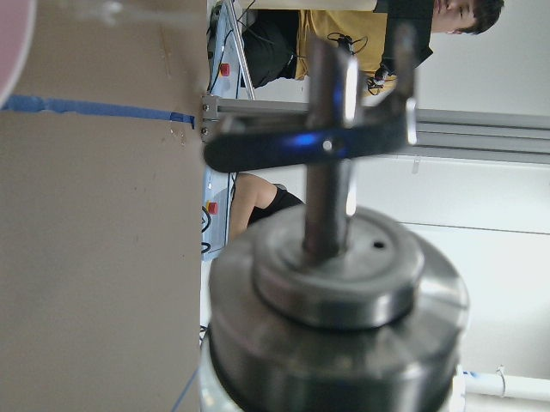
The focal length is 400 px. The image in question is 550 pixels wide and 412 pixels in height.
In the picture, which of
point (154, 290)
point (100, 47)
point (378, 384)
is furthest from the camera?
point (154, 290)

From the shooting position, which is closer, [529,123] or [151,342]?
[151,342]

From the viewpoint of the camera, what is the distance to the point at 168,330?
1.674 feet

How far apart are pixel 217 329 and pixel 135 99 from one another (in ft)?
0.999

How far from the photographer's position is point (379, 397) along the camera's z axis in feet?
0.375

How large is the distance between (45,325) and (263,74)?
1.263 metres

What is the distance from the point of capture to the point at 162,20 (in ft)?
1.399

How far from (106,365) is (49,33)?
0.278m

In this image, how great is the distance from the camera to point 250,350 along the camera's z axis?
0.407 feet

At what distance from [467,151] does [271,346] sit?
49.3cm

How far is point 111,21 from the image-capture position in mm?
327

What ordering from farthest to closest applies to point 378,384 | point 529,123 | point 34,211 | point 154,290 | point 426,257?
point 529,123 → point 154,290 → point 34,211 → point 426,257 → point 378,384

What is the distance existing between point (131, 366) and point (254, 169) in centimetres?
37.0

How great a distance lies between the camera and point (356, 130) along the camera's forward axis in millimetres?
122

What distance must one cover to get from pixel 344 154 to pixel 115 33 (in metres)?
0.296

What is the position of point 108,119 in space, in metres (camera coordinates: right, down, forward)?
(-0.141, -0.072, 0.335)

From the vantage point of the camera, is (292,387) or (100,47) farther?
(100,47)

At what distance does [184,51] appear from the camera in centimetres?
49.5

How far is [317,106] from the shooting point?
4.85 inches

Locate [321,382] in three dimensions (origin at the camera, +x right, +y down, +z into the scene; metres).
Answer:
(0.013, 0.051, 0.114)

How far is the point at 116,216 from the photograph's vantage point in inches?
14.19

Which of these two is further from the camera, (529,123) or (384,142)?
(529,123)

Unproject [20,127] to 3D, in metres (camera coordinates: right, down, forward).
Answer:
(-0.154, -0.047, 0.239)
